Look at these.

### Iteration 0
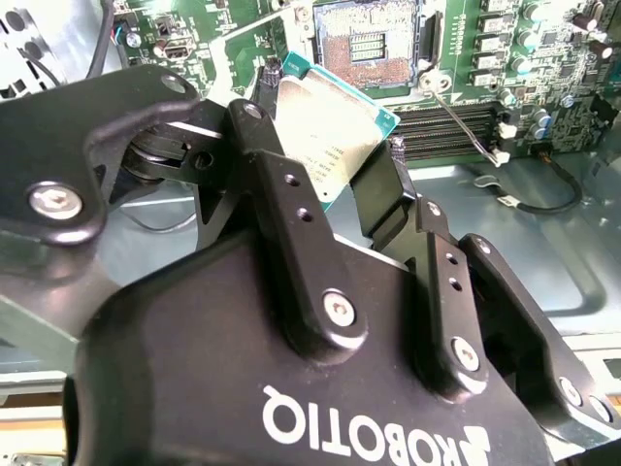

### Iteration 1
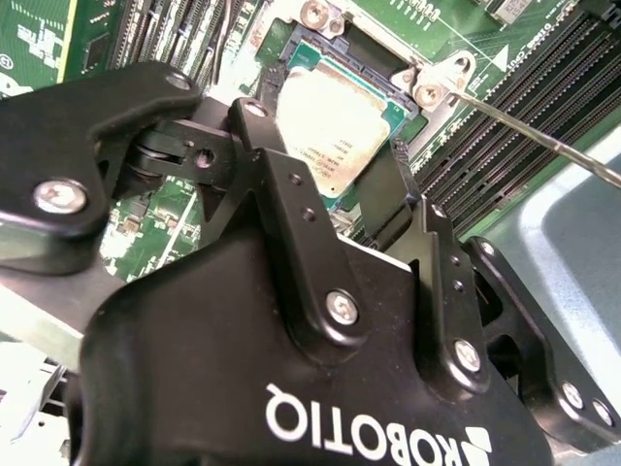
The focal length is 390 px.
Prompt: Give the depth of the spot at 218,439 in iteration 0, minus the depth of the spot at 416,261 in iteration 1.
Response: -5.7 cm

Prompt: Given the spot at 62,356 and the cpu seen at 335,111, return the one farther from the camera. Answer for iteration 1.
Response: the cpu seen at 335,111

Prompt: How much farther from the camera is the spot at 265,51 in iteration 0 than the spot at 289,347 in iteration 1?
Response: 15.8 cm

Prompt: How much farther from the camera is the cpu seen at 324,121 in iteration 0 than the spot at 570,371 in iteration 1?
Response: 5.6 cm

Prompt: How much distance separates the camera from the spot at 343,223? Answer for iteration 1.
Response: roughly 17.5 cm

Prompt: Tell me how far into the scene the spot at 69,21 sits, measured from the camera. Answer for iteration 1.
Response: roughly 9.9 cm

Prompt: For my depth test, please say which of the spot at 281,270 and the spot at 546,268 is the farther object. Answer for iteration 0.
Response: the spot at 546,268

